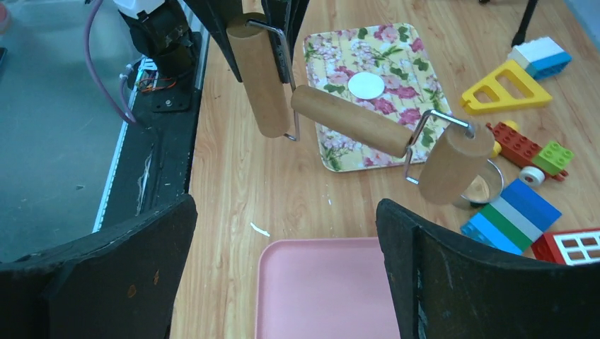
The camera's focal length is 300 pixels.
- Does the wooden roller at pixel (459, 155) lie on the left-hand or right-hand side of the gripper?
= right
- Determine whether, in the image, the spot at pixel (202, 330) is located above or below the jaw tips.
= Below
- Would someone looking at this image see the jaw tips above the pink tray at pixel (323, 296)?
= Yep
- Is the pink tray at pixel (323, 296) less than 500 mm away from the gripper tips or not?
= Yep
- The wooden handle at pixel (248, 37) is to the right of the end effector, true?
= Nope
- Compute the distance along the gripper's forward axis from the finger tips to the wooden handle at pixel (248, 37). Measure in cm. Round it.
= 11
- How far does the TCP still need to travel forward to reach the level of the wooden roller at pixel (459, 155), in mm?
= 28
